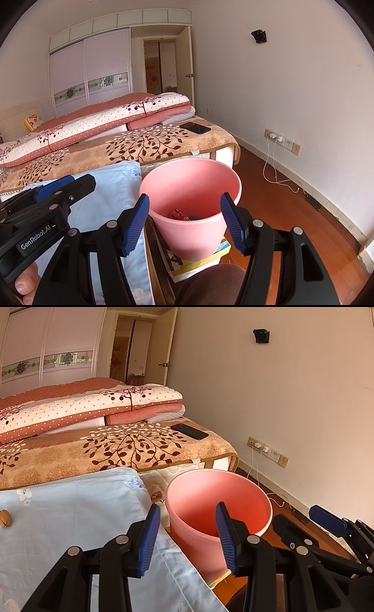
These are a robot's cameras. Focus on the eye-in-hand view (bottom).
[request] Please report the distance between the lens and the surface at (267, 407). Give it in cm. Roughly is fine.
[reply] 126
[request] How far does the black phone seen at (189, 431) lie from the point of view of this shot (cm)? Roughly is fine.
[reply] 69
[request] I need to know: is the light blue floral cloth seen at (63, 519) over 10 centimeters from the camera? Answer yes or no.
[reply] Yes
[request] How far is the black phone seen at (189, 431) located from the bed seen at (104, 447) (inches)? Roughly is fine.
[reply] 14
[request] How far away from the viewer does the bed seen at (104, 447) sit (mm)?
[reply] 485
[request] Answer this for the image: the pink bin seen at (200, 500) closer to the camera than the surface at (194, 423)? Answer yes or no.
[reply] Yes
